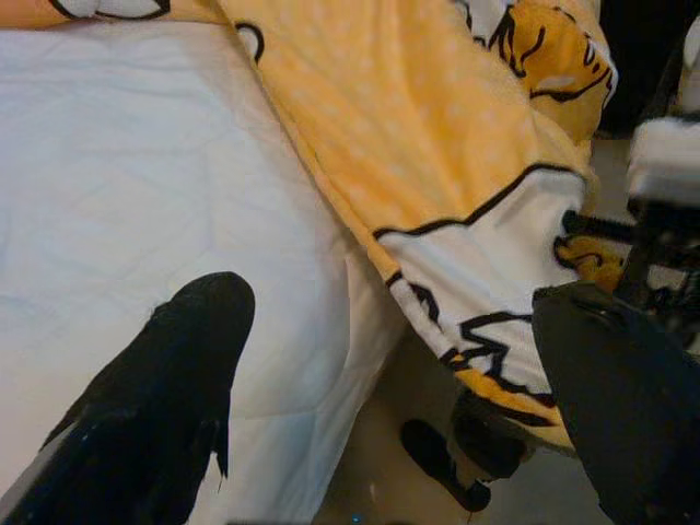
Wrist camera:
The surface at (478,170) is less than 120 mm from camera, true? No
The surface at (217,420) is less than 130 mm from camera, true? Yes
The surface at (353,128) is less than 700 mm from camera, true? Yes
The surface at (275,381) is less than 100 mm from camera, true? No
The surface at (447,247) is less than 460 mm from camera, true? Yes
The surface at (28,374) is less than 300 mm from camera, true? Yes
